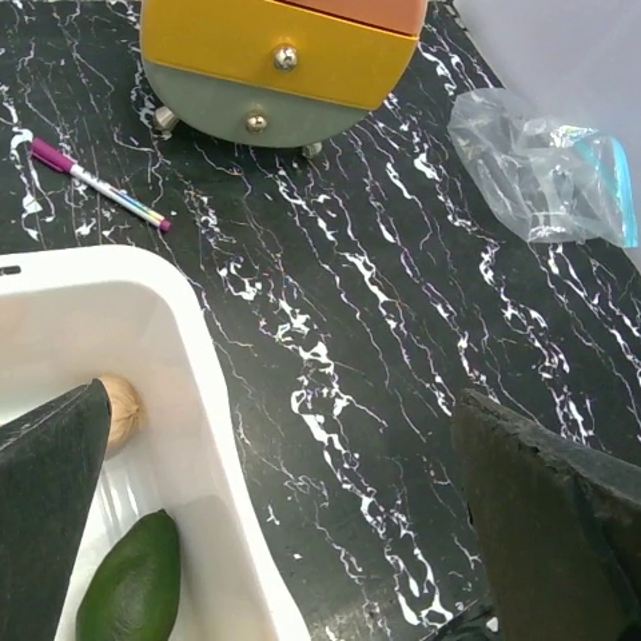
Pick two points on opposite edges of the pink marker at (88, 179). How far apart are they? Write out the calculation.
Actual size ≈ 13.9 cm
Edge pixels: (32, 144), (167, 230)
Size in the image = sqrt((167 - 32)^2 + (230 - 144)^2) = 160 px
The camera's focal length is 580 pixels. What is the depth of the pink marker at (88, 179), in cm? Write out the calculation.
Depth = focal length * actual size / size in the image = 580 * 13.9 / 160 = 50.4 cm
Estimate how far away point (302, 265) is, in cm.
55.8
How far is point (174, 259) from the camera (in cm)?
51.1
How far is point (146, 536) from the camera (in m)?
0.361
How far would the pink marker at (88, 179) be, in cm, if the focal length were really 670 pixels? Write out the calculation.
Depth = focal length * actual size / size in the image = 670 * 13.9 / 160 = 58.2 cm
